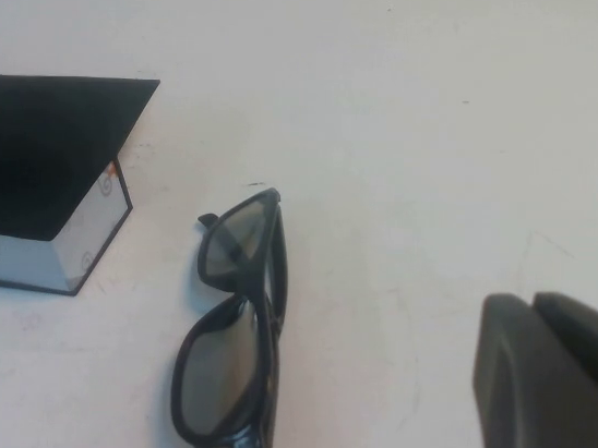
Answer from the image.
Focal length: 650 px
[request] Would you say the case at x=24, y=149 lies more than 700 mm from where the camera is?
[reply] no
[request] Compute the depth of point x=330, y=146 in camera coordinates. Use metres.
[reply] 0.392 m
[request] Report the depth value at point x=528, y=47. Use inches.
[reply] 18.2 in
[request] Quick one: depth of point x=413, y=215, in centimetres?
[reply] 34.0 cm
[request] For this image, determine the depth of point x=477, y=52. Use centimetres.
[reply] 46.2 cm
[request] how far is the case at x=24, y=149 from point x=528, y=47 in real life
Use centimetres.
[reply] 33.6 cm
